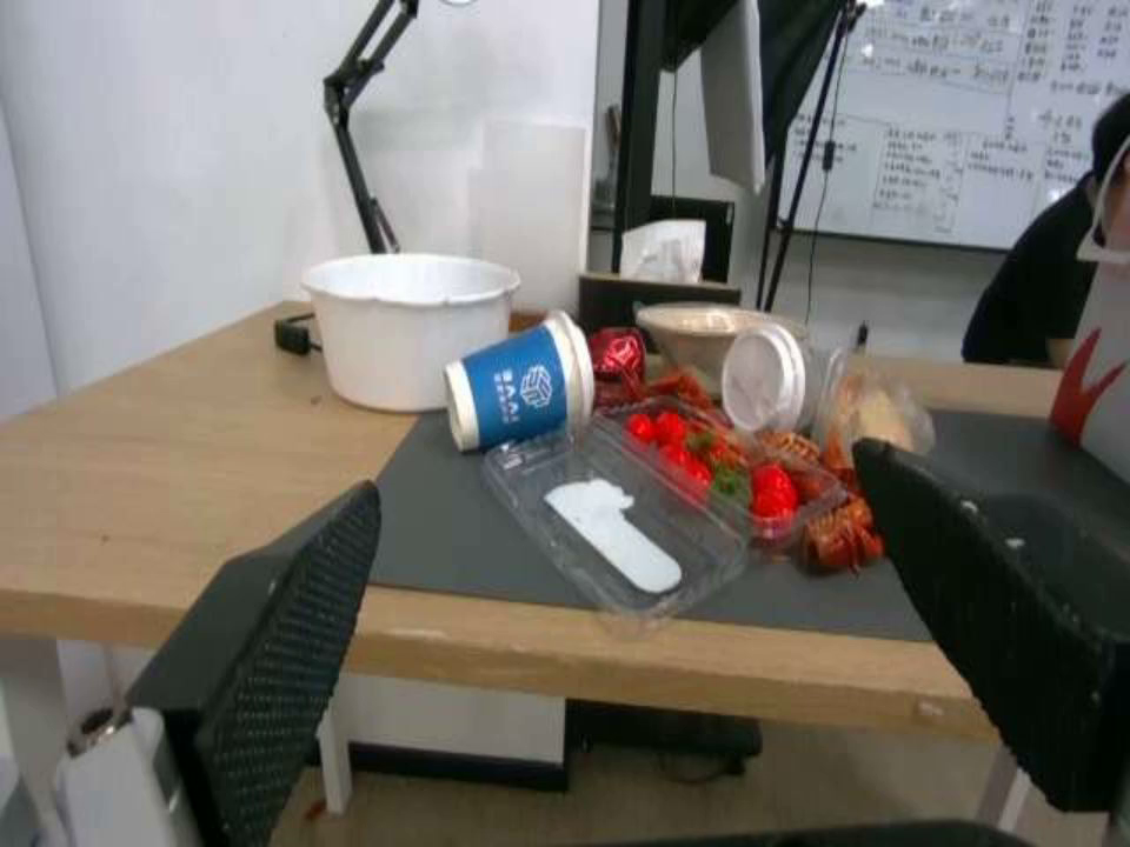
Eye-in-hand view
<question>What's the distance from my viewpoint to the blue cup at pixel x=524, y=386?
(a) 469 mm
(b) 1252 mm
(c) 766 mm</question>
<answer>(a) 469 mm</answer>
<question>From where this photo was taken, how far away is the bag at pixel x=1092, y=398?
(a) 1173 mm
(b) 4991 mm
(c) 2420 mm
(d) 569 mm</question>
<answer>(d) 569 mm</answer>
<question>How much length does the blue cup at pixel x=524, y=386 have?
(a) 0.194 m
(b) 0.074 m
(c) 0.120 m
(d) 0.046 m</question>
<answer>(c) 0.120 m</answer>
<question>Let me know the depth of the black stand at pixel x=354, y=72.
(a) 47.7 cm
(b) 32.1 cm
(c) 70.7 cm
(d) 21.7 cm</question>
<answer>(c) 70.7 cm</answer>
